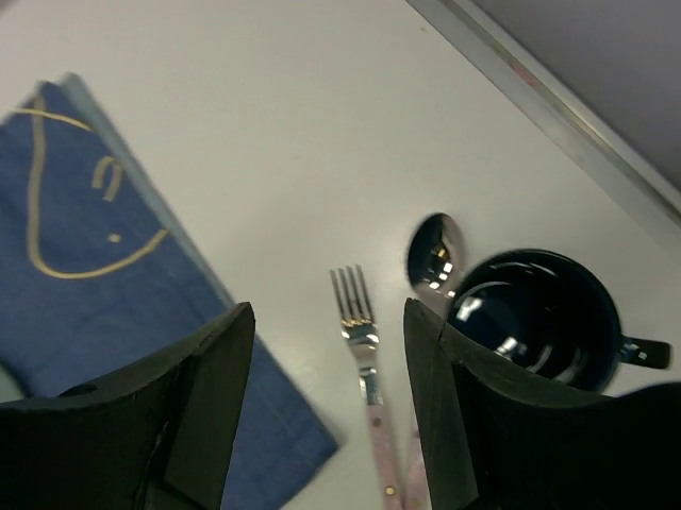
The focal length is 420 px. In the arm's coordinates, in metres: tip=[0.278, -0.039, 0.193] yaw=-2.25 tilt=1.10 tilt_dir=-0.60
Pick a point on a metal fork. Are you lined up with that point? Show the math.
Metal fork: pixel (361, 330)
Where the gripper would land if lowered straight down: (376, 333)
Error right in the image: about -0.010 m
Error up in the image: about 0.002 m
Image right, in the arm's axes = (cos(yaw), sin(yaw)) = (cos(-2.25), sin(-2.25)) = (-0.628, -0.778)
Image up, in the arm's axes = (-sin(yaw), cos(yaw)) = (0.778, -0.628)
Move = error right * image right + error up * image up = -0.010 * (-0.628, -0.778) + 0.002 * (0.778, -0.628) = (0.008, 0.007) m
Target = tip + move = (0.278, -0.039) + (0.008, 0.007) = (0.286, -0.032) m
Length of the move = sqrt(0.008^2 + 0.007^2) = 0.011 m
Lined up (within 0.02 m)? 0.011 < 0.02, so yes
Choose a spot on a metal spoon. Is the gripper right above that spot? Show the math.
Metal spoon: pixel (437, 253)
Where the gripper would land if lowered straight down: (376, 333)
Error right in the image: about 0.047 m
Error up in the image: about 0.053 m
Image right, in the arm's axes = (cos(yaw), sin(yaw)) = (cos(-2.25), sin(-2.25)) = (-0.628, -0.778)
Image up, in the arm's axes = (-sin(yaw), cos(yaw)) = (0.778, -0.628)
Move = error right * image right + error up * image up = 0.047 * (-0.628, -0.778) + 0.053 * (0.778, -0.628) = (0.012, -0.070) m
Target = tip + move = (0.278, -0.039) + (0.012, -0.070) = (0.290, -0.109) m
Length of the move = sqrt(0.012^2 + (-0.070)^2) = 0.071 m
Lined up (within 0.02 m)? 0.071 >= 0.02, so no
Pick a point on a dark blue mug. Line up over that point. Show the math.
Dark blue mug: pixel (536, 319)
Where the gripper would land if lowered straight down: (376, 333)
Error right in the image: about 0.112 m
Error up in the image: about 0.007 m
Image right, in the arm's axes = (cos(yaw), sin(yaw)) = (cos(-2.25), sin(-2.25)) = (-0.628, -0.778)
Image up, in the arm's axes = (-sin(yaw), cos(yaw)) = (0.778, -0.628)
Move = error right * image right + error up * image up = 0.112 * (-0.628, -0.778) + 0.007 * (0.778, -0.628) = (-0.065, -0.092) m
Target = tip + move = (0.278, -0.039) + (-0.065, -0.092) = (0.213, -0.131) m
Length of the move = sqrt((-0.065)^2 + (-0.092)^2) = 0.113 m
Lined up before the move (within 0.02 m)? 0.113 >= 0.02, so no
